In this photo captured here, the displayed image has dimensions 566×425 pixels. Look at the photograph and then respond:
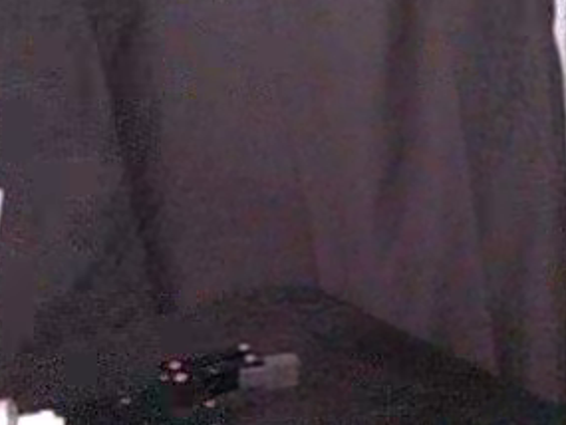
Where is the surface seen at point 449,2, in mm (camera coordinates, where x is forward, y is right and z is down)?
(846, 181, -226)

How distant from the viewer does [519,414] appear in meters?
0.58

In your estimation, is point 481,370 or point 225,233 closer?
point 481,370

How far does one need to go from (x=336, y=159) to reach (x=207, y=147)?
5.74 inches

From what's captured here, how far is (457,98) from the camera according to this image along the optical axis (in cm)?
87.5

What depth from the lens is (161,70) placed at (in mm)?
812

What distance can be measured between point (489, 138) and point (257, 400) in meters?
0.42

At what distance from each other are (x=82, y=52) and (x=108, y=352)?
0.978 feet

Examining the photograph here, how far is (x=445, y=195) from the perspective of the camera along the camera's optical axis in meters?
0.91

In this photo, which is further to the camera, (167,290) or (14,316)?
(167,290)

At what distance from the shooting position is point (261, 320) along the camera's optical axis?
0.83 meters

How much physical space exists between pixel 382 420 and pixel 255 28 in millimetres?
430

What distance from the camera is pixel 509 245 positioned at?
911 millimetres

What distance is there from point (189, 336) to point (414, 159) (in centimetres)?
32.2

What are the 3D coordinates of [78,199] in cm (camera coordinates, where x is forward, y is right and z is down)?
(81.4, -20.5, -1.2)

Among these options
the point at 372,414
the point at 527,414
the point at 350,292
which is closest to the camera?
the point at 527,414

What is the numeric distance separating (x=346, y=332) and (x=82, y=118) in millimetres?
336

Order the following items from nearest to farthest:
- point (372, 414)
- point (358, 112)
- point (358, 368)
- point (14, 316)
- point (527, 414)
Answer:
point (527, 414), point (372, 414), point (358, 368), point (14, 316), point (358, 112)

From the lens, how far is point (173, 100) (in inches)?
32.45

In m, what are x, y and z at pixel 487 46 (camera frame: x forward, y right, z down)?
(0.856, 0.226, -0.182)

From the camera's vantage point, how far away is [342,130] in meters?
0.88

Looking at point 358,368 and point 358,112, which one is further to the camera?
point 358,112

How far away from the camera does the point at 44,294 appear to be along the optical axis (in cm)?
82.7
